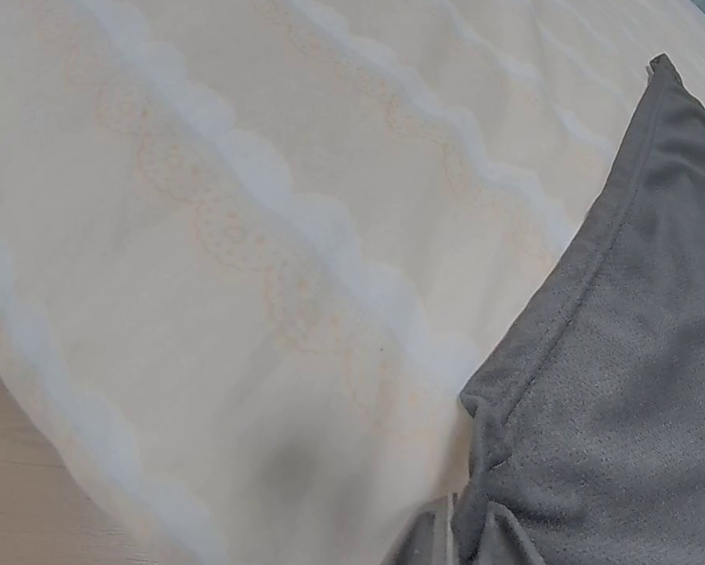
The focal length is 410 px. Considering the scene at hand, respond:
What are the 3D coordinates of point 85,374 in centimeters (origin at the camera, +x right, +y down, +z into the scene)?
(-6.4, 2.1, 9.2)

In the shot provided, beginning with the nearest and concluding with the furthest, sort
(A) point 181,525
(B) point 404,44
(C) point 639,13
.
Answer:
(A) point 181,525, (B) point 404,44, (C) point 639,13

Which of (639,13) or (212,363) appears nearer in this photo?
(212,363)

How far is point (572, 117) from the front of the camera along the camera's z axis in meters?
0.184

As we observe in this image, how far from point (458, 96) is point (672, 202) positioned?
0.139 m

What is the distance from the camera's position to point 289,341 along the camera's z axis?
10.1 centimetres

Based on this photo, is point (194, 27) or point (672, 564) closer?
point (672, 564)

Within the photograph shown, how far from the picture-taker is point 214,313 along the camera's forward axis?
0.100 m

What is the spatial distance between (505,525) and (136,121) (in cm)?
14.7

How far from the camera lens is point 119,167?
0.367ft

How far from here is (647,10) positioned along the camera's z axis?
15.33 inches

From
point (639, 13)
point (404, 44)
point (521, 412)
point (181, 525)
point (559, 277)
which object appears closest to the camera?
point (181, 525)

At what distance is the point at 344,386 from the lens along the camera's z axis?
9.9 cm

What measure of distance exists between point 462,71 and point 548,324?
0.403ft

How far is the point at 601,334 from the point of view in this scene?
13.0cm

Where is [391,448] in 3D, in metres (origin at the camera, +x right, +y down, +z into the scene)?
(0.008, 0.040, 0.094)

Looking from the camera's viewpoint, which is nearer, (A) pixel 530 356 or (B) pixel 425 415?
(B) pixel 425 415

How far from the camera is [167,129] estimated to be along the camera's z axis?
4.72 inches

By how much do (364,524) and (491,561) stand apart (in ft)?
0.098

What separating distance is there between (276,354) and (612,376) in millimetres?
112

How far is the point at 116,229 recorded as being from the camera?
4.12 inches

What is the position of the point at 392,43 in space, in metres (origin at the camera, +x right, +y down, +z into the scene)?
(0.013, -0.106, 0.169)

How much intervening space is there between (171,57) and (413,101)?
9.0cm
